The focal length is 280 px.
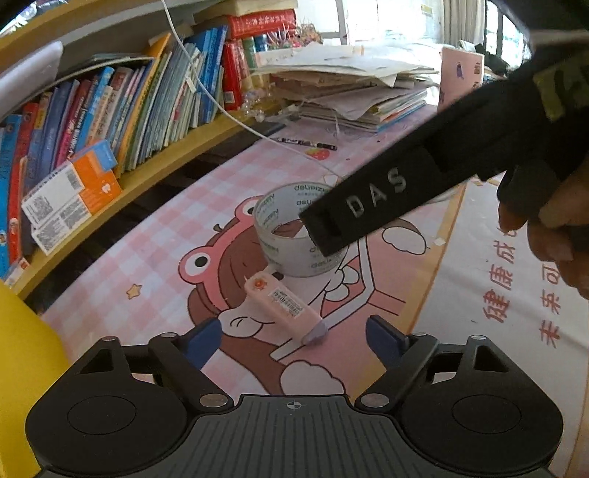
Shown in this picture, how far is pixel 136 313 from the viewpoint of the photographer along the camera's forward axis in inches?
9.03

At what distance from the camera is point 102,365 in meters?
0.073

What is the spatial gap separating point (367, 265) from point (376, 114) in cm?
29.6

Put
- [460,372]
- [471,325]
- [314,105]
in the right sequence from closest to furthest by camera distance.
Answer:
[460,372] < [471,325] < [314,105]

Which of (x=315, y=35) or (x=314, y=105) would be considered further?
(x=315, y=35)

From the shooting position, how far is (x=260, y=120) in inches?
16.62

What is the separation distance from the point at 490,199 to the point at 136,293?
0.423 metres

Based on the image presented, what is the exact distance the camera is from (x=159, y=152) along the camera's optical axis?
39.3 centimetres

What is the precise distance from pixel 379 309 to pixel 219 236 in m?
0.180

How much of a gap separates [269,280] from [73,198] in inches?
11.24

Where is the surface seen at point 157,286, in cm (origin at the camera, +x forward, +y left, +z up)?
(25.0, 13.9, -3.2)

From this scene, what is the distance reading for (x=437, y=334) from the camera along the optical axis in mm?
180

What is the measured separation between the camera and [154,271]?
26.5 centimetres

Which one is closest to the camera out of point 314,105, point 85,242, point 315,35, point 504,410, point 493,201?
point 504,410

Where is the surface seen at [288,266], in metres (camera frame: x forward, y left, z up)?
(0.229, 0.006, -0.010)

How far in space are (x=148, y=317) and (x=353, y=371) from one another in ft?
0.606

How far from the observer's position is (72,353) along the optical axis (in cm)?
20.0

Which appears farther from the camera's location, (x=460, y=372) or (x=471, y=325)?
(x=471, y=325)

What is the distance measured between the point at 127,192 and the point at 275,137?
261 millimetres

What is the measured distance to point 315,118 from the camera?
1.603 feet

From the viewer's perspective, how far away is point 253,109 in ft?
1.476

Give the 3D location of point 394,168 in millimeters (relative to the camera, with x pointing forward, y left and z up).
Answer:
(69, -27, 23)

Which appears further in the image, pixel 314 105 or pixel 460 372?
pixel 314 105
